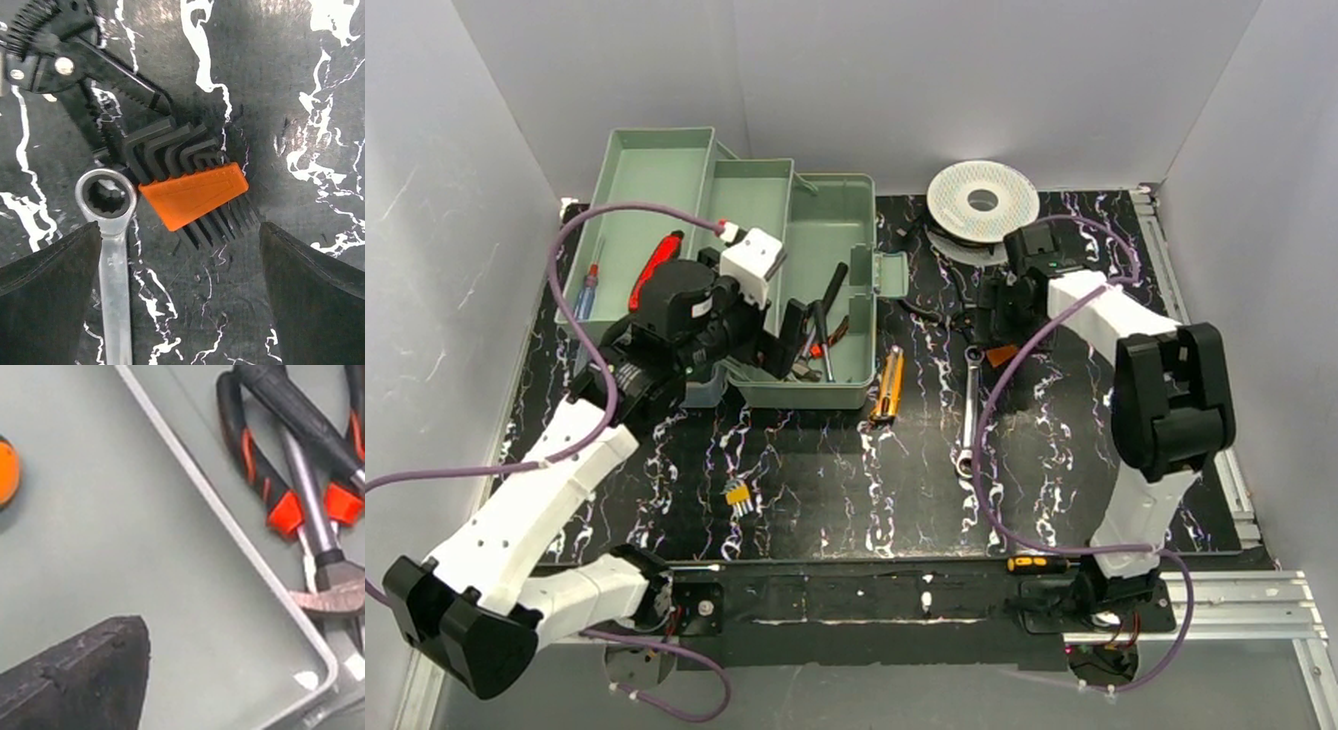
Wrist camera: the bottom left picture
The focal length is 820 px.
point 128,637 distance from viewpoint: 14.9 centimeters
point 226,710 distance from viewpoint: 27.6 centimeters
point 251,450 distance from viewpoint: 41.5 centimeters
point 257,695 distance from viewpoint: 26.9 centimeters
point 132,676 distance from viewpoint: 15.1 centimeters
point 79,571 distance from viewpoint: 30.7 centimeters
